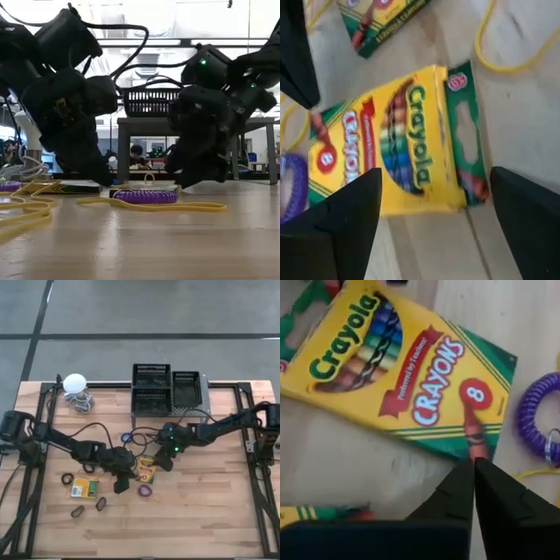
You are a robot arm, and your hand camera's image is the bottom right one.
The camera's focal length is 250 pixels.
[request] Find the distance between the spot at pixel (356, 340) and the spot at pixel (489, 415). (in inches) Tell me briefly.
[reply] Close to 2.8in.
[request] Which is further into the scene, the spot at pixel (466, 338) or the spot at pixel (533, 321)? Tell me briefly.
[reply] The spot at pixel (533, 321) lies farther out.
[request] In this picture, how far from the camera is the spot at pixel (356, 340)? (in inches) Tell me briefly.
[reply] Depth: 4.6in.
[request] Report the depth value at the spot at pixel (511, 349). (in inches) Tell me briefly.
[reply] It's 5.9in away.
[request] Distance of the spot at pixel (447, 504) relative to the spot at pixel (302, 353)? (in inches) Tell me briefly.
[reply] It's about 3.4in.
[request] Which of the spot at pixel (447, 504) and the spot at pixel (302, 353) is at the greater distance from the camera? Tell me briefly.
[reply] The more distant is the spot at pixel (302, 353).
[request] Estimate the distance from the camera to the spot at pixel (489, 415). (in inches) Tell me briefly.
[reply] Close to 4.7in.
